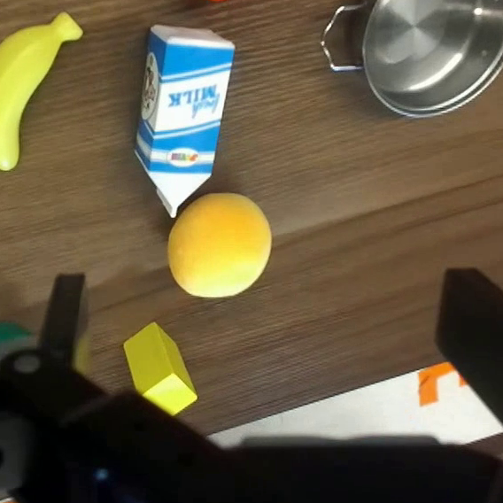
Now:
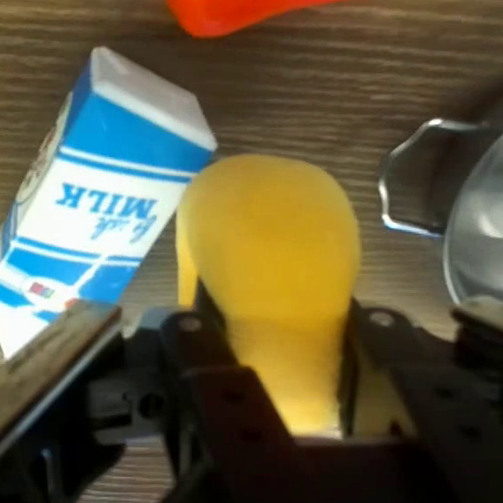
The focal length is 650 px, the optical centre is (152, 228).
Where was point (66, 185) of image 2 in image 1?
[171, 95]
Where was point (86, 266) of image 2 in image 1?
[195, 134]
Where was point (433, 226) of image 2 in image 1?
[357, 64]
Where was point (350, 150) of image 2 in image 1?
[302, 38]
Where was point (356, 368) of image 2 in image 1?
on the gripper
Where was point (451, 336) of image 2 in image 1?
[384, 130]
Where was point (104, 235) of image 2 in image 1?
[197, 113]
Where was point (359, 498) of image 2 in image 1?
on the gripper
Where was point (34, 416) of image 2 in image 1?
on the gripper
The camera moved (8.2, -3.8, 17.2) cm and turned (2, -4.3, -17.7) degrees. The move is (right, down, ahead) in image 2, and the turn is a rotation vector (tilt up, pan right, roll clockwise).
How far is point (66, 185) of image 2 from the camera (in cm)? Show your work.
In image 1: (171, 95)
Lens distortion: small
Without the rotation = (171, 95) rotated by (-2, 4.3, 17.7) degrees = (255, 137)
Parallax in x = 255 - 66 = 189 px
Pixels from centre = 255 - 152 = 103 px
Depth = (focal length × move right - pixels from centre × move ahead) / parallax = (650 × 8.2 - 103 × 17.2) / 189 = (5330 - 1771.6) / 189 = 3558.4 / 189 = 18.8 cm
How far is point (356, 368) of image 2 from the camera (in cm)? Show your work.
In image 1: it moves with the camera, so can't triangulate
Estimated depth ≈ 11.8 cm
